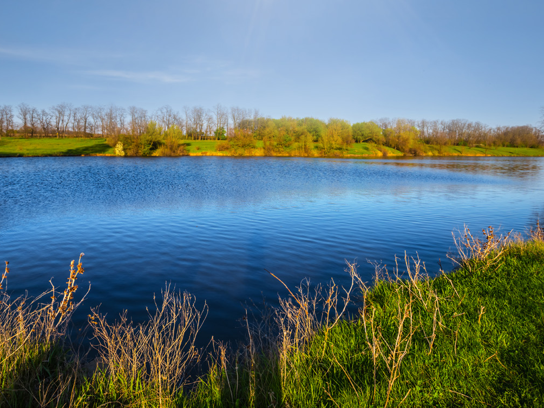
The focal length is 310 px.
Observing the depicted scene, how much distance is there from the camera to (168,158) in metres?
65.0

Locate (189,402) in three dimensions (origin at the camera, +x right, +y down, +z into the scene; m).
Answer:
(-0.95, 2.28, 3.58)

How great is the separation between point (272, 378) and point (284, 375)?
153 mm

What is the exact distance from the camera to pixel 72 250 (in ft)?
33.9

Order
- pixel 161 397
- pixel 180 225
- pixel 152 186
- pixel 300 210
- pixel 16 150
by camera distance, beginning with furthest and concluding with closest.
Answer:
1. pixel 16 150
2. pixel 152 186
3. pixel 300 210
4. pixel 180 225
5. pixel 161 397

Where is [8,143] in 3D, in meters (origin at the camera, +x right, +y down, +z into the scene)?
(-61.34, -14.19, 72.94)

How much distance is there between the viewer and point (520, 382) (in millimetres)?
3410

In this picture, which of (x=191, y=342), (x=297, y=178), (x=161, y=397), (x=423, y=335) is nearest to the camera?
(x=161, y=397)

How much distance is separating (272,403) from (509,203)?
23.6 meters

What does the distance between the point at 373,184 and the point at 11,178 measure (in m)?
34.0

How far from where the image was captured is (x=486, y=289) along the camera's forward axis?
601cm

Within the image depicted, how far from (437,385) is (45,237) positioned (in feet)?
43.7

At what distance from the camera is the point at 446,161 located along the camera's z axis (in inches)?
2755

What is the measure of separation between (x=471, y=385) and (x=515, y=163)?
82.1m

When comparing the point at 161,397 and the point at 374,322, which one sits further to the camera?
the point at 374,322

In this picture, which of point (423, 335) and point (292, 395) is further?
point (423, 335)

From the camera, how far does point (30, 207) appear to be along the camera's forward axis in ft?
56.5

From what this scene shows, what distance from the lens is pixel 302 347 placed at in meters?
4.82

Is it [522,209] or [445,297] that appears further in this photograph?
[522,209]

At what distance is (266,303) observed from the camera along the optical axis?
7.00 meters

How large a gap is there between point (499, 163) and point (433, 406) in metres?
76.8

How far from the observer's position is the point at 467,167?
174 ft

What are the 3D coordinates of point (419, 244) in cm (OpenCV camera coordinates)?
(535, 148, 1129)
